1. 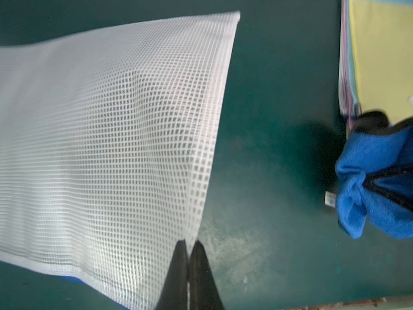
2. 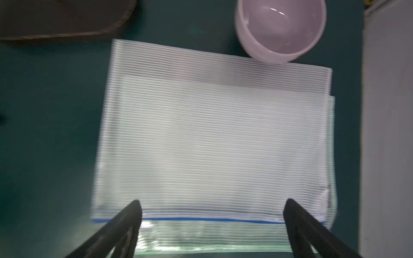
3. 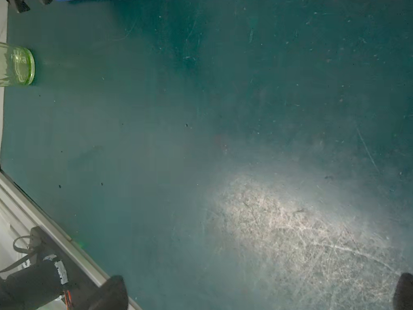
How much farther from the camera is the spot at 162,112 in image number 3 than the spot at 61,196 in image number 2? 128mm
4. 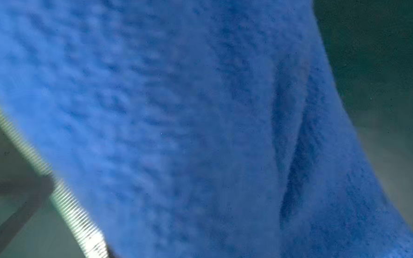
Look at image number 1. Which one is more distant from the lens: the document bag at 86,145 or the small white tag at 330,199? The small white tag
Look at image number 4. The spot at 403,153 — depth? 200mm
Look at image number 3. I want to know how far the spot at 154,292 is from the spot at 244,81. 285mm
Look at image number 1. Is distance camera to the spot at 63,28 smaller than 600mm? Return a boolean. True
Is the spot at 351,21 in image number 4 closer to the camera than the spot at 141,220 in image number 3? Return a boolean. True
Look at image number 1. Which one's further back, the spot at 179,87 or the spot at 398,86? The spot at 398,86
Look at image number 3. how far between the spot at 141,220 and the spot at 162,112 141mm
